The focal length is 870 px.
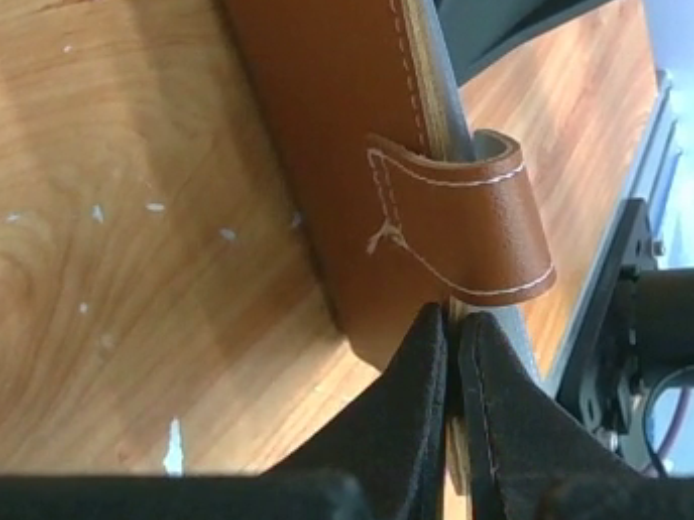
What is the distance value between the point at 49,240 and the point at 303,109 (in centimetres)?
5.6

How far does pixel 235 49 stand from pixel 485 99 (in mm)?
147

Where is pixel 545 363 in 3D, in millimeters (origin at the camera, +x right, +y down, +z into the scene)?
(83, 43, 356)

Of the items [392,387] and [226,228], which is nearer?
[392,387]

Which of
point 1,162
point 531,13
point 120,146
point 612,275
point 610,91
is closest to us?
point 1,162

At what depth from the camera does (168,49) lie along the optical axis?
0.17 metres

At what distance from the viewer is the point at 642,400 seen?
1.435ft

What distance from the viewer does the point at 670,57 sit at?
0.67 metres

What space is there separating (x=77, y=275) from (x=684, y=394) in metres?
0.51

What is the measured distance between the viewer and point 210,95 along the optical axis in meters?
0.18

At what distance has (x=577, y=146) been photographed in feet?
1.39

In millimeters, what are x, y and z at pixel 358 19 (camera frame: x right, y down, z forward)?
(2, -42, 151)

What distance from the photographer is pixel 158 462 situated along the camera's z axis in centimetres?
16.5

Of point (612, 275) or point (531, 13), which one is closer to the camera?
point (531, 13)

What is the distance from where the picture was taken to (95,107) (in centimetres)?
15.6

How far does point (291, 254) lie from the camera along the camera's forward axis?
0.20 meters

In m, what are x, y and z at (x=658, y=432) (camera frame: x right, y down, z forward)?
(0.189, 0.105, 0.513)

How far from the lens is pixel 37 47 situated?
0.15 metres

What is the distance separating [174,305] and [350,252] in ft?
0.14

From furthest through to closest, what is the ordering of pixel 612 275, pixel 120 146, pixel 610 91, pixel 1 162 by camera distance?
1. pixel 610 91
2. pixel 612 275
3. pixel 120 146
4. pixel 1 162

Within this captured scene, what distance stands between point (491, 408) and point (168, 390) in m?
0.09

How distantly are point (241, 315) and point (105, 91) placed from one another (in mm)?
55

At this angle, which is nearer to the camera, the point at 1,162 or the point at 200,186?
the point at 1,162
